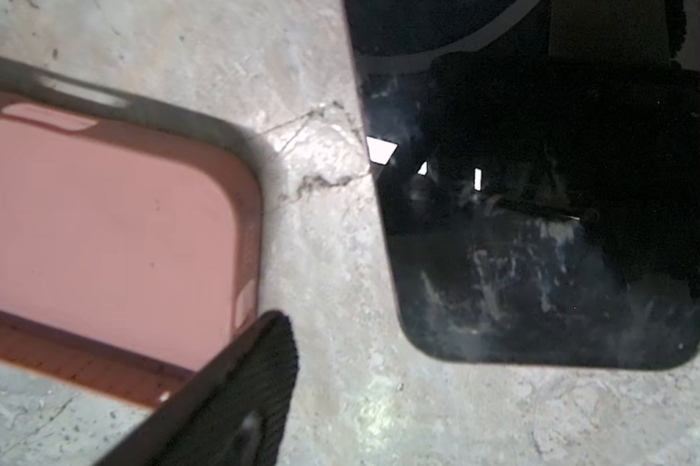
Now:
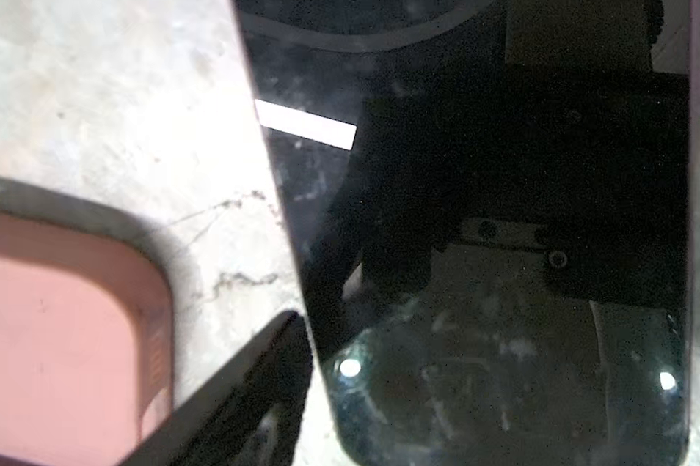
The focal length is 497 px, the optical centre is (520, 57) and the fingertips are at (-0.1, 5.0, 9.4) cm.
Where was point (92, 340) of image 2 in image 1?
[197, 235]
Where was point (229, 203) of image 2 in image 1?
[313, 113]
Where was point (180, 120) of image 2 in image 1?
[277, 40]
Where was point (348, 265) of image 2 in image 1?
[412, 166]
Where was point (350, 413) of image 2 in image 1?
[411, 296]
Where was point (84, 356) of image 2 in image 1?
[189, 250]
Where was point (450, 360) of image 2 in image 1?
[497, 244]
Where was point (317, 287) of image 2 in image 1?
[387, 177]
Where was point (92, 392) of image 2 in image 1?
[194, 283]
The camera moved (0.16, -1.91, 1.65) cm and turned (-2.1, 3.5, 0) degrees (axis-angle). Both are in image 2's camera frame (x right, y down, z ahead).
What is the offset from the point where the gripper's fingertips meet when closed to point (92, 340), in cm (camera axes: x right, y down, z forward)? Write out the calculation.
Match in image 1: (197, 235)
Lens distortion: small
Corrected for the turn = (197, 235) rotated by (2.1, -3.5, 0) degrees = (156, 222)
Parallax in y = 222 - 340 = -118 px
Pixels from centre = 222 - 57 = 165 px
Depth = (focal length · move down - pixels from centre · move ahead) / parallax = (497 · (-1.91) - 165 · 1.65) / (-118) = (-949.27 - 272.25) / (-118) = -1221.52 / (-118) = 10.4 cm
Right of the camera ≈ -9.1 cm
Down from the camera ≈ 5.6 cm
From the fingertips = (right, down, depth) - fingertips = (-9.1, 5.6, 10.4) - (-0.1, 5.0, 9.4) = (-9.0, 0.6, 1.0) cm
Between the fingers? no
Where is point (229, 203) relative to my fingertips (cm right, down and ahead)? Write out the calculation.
Match in image 1: (313, 113)
Lens distortion: small
Corrected for the turn = (313, 113) rotated by (2.1, -3.5, 0) degrees = (277, 96)
Parallax in y = 96 - 203 = -107 px
Pixels from centre = 96 - 57 = 39 px
Depth = (focal length · move down - pixels from centre · move ahead) / parallax = (497 · (-1.91) - 39 · 1.65) / (-107) = (-949.27 - 64.35) / (-107) = -1013.62 / (-107) = 9.5 cm
Right of the camera ≈ -5.6 cm
Down from the camera ≈ 2.6 cm
From the fingertips = (right, down, depth) - fingertips = (-5.6, 2.6, 9.5) - (-0.1, 5.0, 9.4) = (-5.5, -2.4, 0.1) cm
Between the fingers? no
